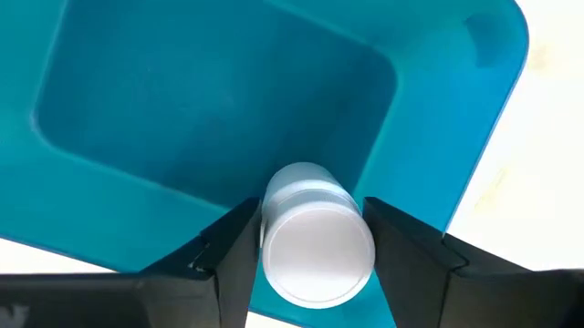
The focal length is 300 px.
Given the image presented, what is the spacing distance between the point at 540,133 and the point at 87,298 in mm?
226

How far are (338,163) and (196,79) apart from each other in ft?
0.279

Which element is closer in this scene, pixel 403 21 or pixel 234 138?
pixel 403 21

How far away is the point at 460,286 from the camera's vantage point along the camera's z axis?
0.188 feet

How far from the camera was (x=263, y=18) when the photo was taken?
14.7cm

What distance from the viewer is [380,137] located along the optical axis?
16.2 cm

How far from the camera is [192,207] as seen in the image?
0.157 metres

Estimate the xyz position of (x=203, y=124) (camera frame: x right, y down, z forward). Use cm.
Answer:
(-4.5, -2.0, 15.1)

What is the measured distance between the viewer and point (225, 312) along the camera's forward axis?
0.063m

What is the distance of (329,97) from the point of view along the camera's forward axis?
0.157 meters

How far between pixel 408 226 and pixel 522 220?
153 mm

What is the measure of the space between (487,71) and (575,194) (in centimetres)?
14.2

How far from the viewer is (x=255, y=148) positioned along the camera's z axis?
0.156m

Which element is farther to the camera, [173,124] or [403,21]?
[173,124]

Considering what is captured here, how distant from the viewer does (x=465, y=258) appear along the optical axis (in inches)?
2.47

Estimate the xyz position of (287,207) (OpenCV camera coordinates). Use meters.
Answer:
(-0.001, 0.013, 0.090)

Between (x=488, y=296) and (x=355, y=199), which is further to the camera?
(x=355, y=199)

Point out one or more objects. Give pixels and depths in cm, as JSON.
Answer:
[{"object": "white pill bottle", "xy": [315, 240], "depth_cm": 8.9}]
